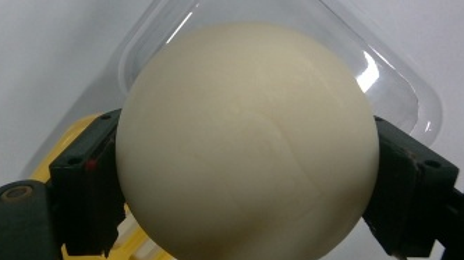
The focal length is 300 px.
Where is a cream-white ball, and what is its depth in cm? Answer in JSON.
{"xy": [248, 149], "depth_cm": 6.9}
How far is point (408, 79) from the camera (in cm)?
14.7
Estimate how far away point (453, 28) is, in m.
0.142
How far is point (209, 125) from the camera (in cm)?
6.9
